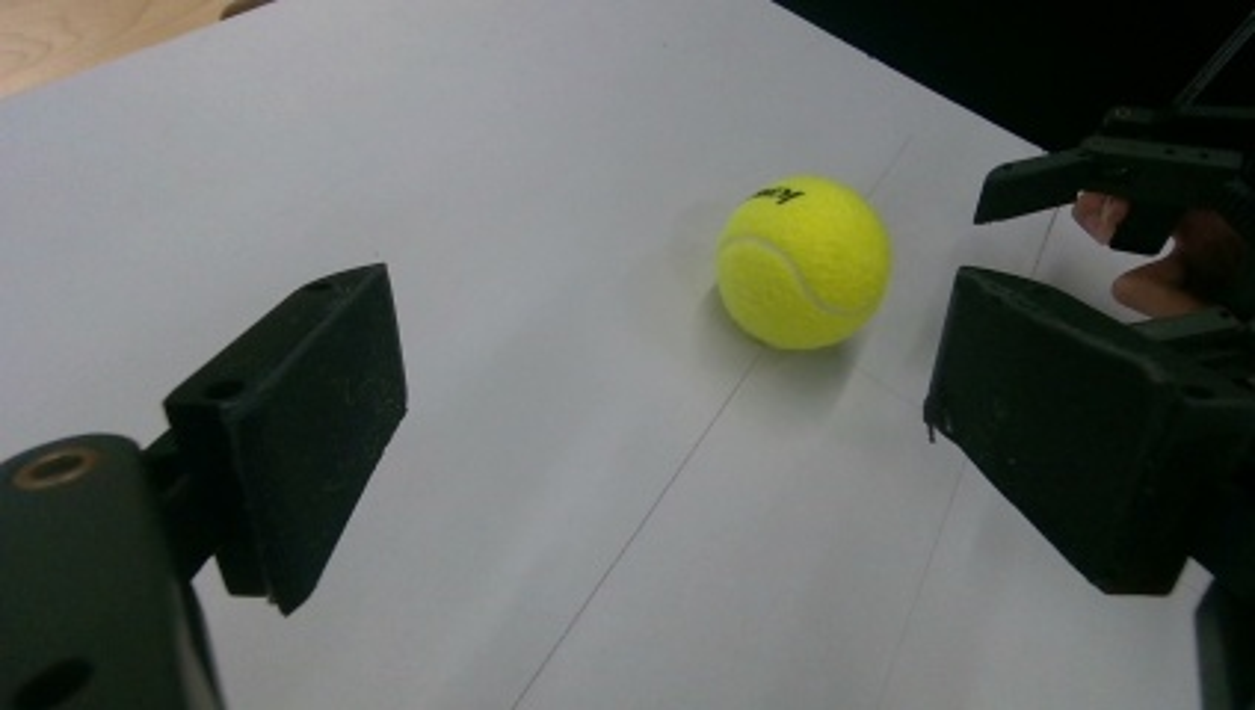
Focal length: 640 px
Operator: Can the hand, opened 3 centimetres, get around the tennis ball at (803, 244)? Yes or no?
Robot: no
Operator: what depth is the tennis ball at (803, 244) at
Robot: 22.3 centimetres
